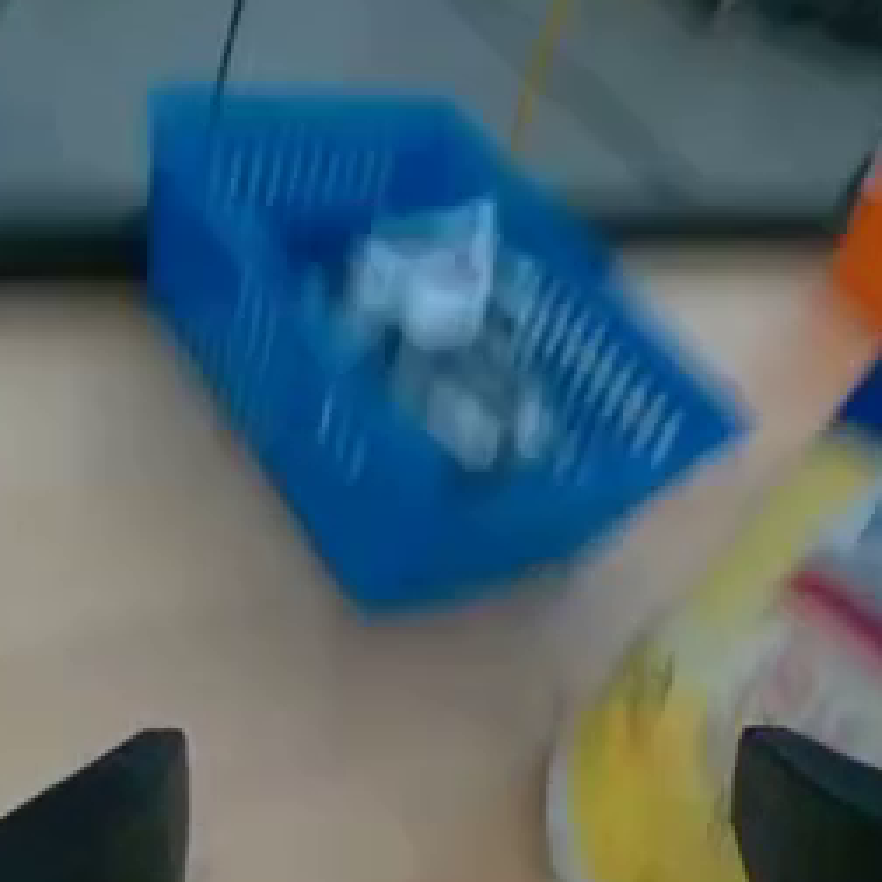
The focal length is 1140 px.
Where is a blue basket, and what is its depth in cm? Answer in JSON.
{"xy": [285, 169], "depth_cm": 32.2}
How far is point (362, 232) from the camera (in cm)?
35.2
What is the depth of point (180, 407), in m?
0.30
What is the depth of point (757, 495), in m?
0.37
